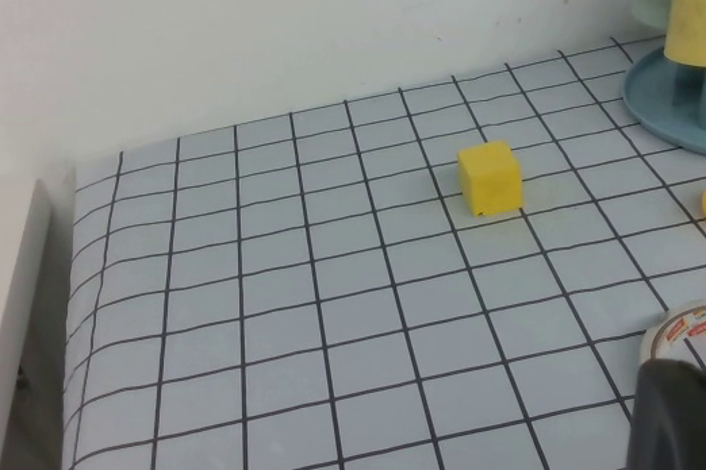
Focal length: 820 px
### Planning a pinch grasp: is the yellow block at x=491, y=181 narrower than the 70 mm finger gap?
Yes

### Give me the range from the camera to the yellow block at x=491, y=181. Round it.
~21 in

